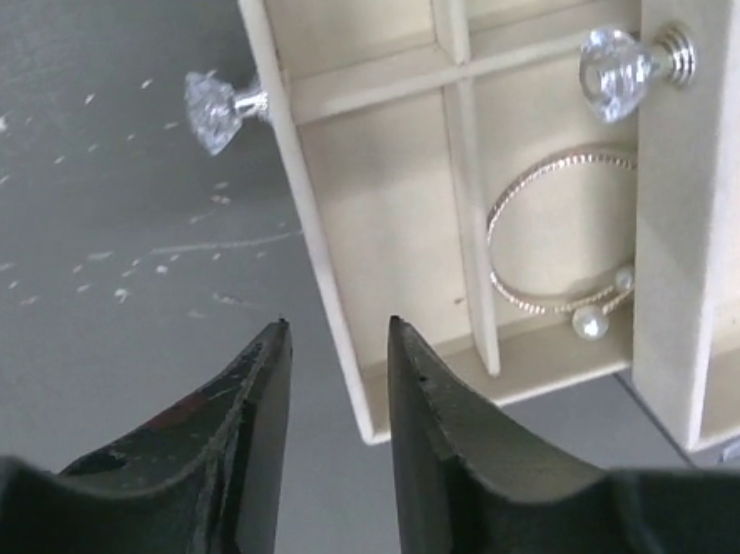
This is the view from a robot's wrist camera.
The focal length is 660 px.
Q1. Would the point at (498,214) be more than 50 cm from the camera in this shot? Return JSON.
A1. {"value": false}

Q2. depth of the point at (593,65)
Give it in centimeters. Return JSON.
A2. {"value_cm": 13.0}

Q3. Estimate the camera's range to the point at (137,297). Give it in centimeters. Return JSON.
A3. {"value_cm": 19.1}

